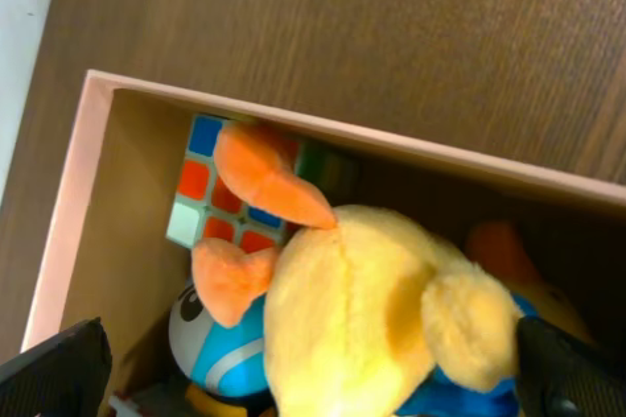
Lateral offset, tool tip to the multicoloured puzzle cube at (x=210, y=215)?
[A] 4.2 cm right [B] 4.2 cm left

B

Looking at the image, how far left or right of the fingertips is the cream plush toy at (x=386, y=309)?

2.0 cm right.

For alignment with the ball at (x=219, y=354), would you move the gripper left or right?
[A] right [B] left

B

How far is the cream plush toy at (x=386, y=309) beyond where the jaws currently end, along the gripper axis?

1.6 cm.

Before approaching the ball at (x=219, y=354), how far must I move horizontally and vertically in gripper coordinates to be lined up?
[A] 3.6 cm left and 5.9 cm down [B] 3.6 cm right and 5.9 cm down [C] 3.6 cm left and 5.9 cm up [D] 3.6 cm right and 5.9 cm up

A

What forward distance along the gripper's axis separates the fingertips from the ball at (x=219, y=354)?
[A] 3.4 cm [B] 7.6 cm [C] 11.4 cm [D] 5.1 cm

D

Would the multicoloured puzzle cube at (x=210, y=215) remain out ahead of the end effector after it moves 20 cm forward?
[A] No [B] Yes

A

